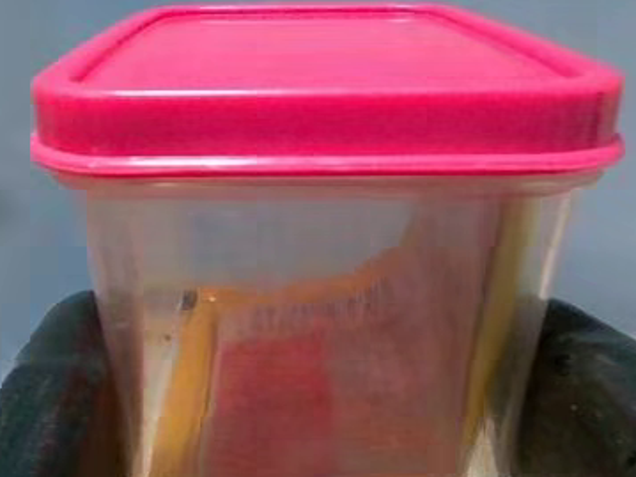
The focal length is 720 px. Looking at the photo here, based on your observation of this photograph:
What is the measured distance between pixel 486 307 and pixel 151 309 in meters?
0.035

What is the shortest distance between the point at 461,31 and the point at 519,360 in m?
0.052

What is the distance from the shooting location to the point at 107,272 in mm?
71

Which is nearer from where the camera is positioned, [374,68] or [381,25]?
[374,68]

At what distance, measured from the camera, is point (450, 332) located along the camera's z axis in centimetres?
7.8

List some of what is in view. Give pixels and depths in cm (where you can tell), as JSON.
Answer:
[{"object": "clear tub", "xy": [321, 382]}, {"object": "pink lid", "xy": [328, 82], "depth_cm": 6.9}]

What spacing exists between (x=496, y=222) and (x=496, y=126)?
0.034ft

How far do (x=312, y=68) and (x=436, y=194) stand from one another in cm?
2.1

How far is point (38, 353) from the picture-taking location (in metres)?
0.077

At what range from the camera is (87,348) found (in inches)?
3.05

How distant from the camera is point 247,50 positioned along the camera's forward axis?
0.089 meters

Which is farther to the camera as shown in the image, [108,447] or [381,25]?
[381,25]

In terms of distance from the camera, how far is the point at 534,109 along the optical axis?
6.5 centimetres

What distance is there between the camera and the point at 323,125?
0.209 ft

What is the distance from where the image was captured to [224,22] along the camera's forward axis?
0.366 ft

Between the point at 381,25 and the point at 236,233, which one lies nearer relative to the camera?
the point at 236,233

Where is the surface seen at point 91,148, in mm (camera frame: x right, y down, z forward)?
(-21, -8, 64)

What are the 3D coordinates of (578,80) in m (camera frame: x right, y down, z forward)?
(0.023, -0.014, 0.067)
